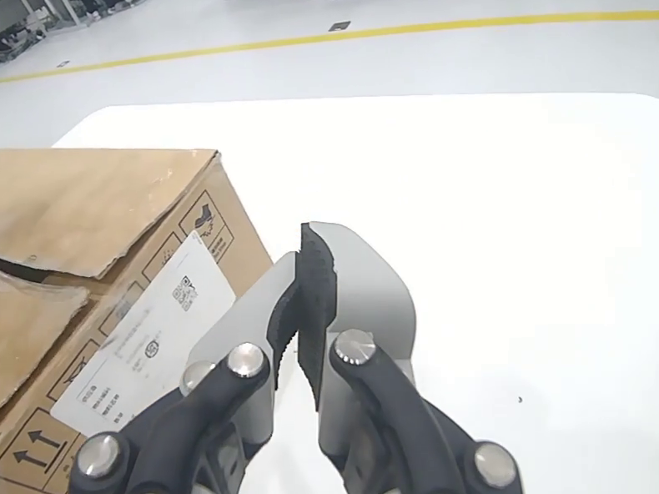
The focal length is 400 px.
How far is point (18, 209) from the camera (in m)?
0.296
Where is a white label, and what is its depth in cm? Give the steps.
Location: (141, 360)
Edges: (84, 433), (217, 265)
Size in the image = sqrt((217 - 84)^2 + (433 - 265)^2) = 214 px
Real size ≈ 13.0 cm
Distance from the camera = focal length * real size / size in the image = 400 * 13.0 / 214 = 24.3 cm
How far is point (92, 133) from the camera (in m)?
0.779
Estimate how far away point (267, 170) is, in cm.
53.3
